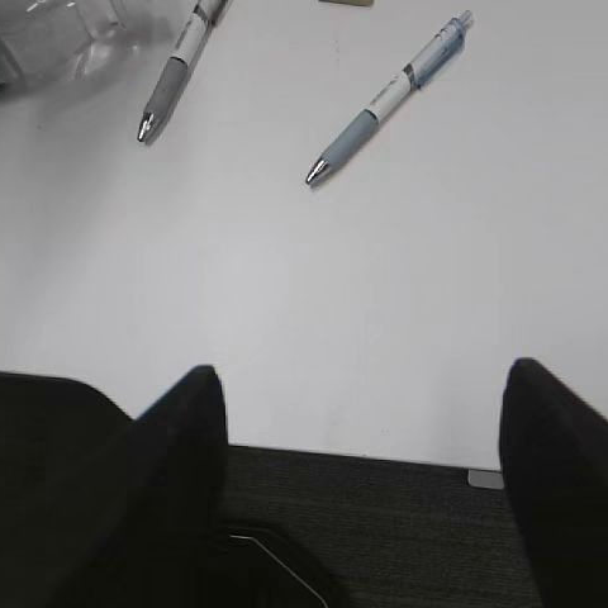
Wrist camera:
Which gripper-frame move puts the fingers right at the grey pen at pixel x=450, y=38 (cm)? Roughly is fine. 5 centimetres right; 5 centimetres up; 29 centimetres forward
